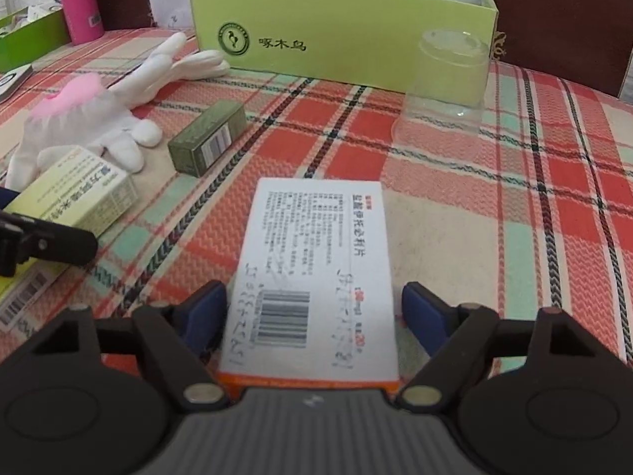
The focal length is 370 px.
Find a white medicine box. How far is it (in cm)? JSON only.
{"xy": [316, 267], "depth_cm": 14.3}
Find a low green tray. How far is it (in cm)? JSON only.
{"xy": [11, 38], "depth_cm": 42.5}
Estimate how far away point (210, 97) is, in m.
0.31
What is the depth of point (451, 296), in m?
0.17
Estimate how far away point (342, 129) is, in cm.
27.0
